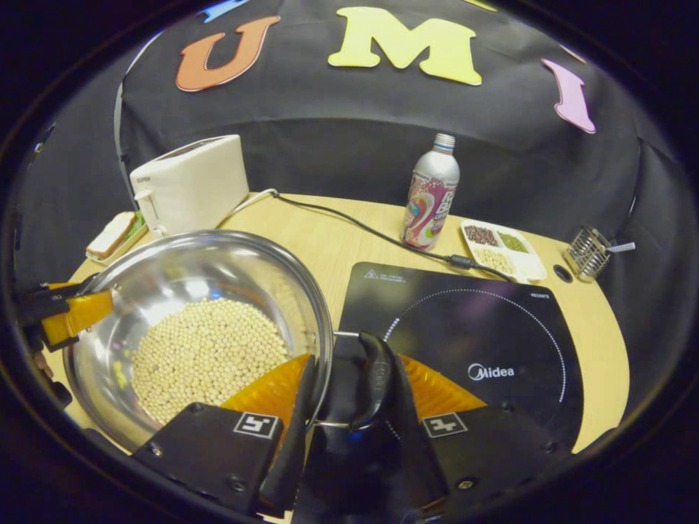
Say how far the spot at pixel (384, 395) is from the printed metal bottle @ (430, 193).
about 28.8cm
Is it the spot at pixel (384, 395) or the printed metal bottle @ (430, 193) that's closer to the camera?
the spot at pixel (384, 395)
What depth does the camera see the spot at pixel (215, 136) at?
about 46.6cm
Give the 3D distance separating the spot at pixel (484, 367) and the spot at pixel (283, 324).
about 18.4cm
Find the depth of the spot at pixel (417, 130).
about 45.1cm
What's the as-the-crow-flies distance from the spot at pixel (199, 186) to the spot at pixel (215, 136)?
about 32.9cm
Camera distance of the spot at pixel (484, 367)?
about 15.9cm
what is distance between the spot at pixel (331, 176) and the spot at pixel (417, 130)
about 25.3cm
